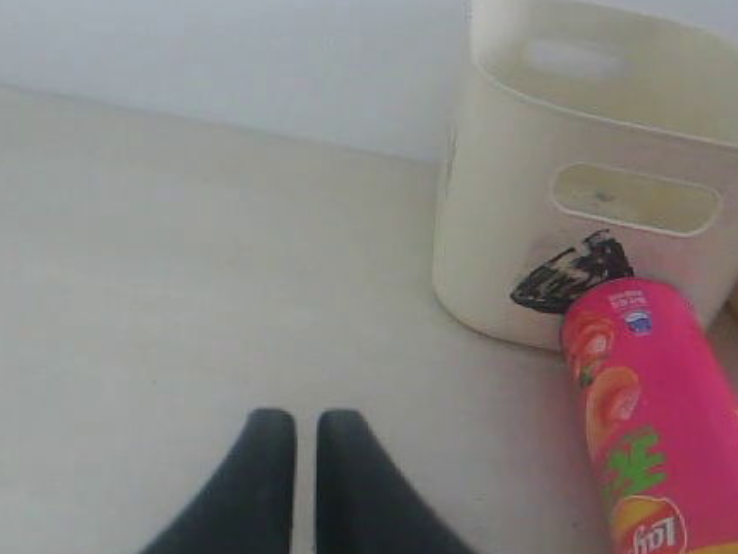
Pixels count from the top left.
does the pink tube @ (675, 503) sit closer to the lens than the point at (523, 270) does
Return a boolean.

true

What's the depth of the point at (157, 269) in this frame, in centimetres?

The camera is 48.0 centimetres from the point at (157, 269).

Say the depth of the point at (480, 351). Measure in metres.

It's about 0.472 metres away.

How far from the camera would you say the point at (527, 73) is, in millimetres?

Maybe 627 millimetres.

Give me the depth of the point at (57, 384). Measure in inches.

15.1 inches from the camera.

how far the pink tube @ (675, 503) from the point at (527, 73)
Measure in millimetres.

They're about 384 millimetres apart.

